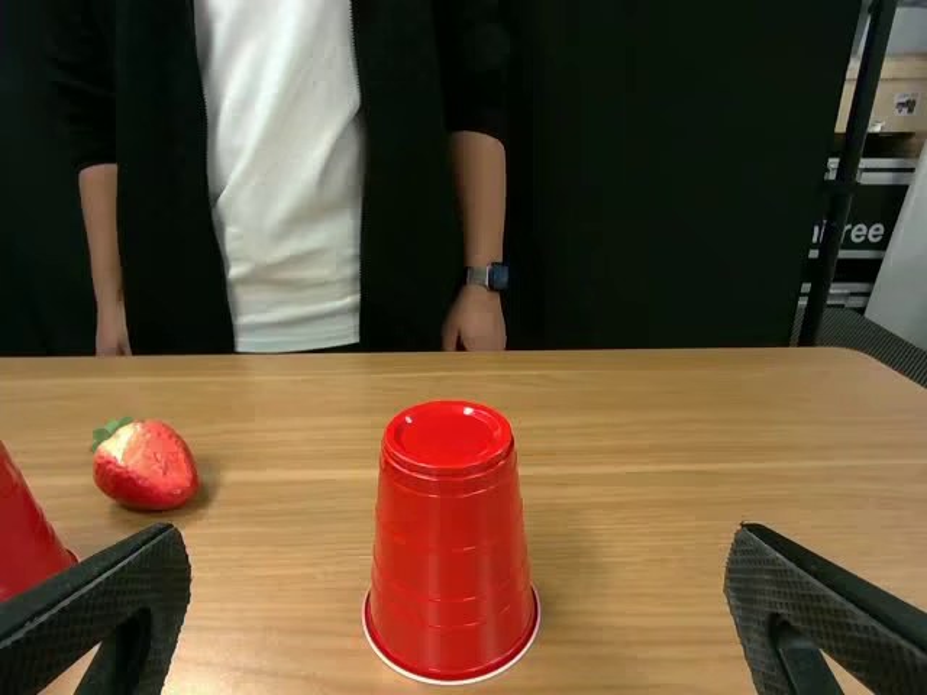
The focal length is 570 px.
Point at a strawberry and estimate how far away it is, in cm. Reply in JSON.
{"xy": [142, 462], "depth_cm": 37.5}
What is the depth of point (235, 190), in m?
0.606
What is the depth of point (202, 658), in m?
0.287
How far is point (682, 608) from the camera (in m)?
0.311
